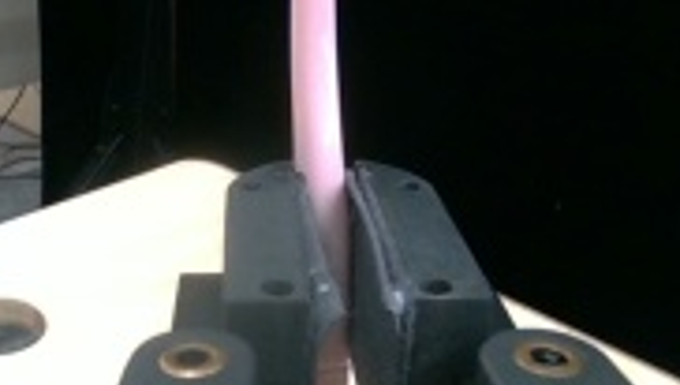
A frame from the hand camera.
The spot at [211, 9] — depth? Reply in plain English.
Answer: Depth: 4.7ft.
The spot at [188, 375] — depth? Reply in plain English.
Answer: Approximately 0.2ft.
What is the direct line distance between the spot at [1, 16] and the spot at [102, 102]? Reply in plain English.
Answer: Around 1.2ft, point to point.
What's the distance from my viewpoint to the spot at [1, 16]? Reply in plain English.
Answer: Approximately 5.3ft.
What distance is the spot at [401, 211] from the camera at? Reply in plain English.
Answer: Looks like 0.3ft.
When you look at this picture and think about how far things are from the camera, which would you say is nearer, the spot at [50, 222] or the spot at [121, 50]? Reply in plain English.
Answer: Closer: the spot at [50, 222]
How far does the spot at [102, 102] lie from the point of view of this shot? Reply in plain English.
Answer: It's about 4.9ft away.
